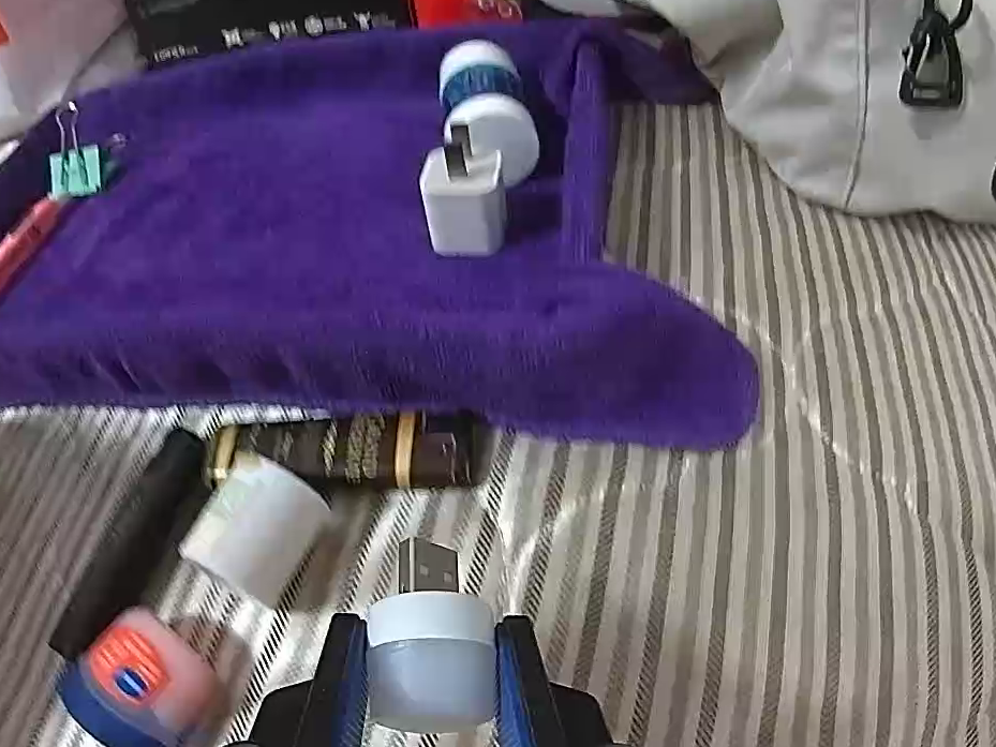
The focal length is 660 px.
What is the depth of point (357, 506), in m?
0.19
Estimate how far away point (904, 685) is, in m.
0.13
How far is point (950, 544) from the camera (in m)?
0.15
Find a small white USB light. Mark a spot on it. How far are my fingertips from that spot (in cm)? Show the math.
Where the fingertips would meet: at (437, 648), depth ~ 12.9 cm
Small white USB light: at (429, 660), depth ~ 11.0 cm
Ahead = object depth - fingertip depth = 11.0 - 12.9 = -1.9 cm
Right of the fingertips ~ -0.1 cm
Down from the fingertips ~ -0.3 cm
Total distance = sqrt(ahead**2 + right**2 + down**2) = sqrt((-1.9)**2 + (-0.1)**2 + (-0.3)**2) = 1.9 cm
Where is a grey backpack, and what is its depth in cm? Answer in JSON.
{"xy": [901, 6], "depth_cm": 13.8}
